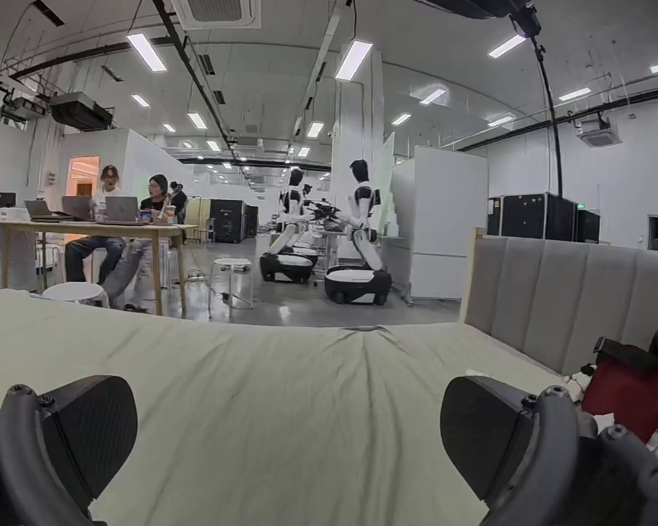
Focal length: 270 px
Input: Tell me the distance from the viewpoint to the surface at (380, 369).
Output: 0.64 meters.
Input: Tell me the distance from the viewpoint to the surface at (377, 31).
Output: 4.28 meters.
Input: Tell me the distance from the viewpoint to the surface at (469, 269).
Output: 1.01 meters.
Input: Tell me the distance from the viewpoint to the surface at (391, 19).
Output: 3.83 meters.
Input: Tell me the distance from the viewpoint to the surface at (119, 222).
Output: 1.56 meters.
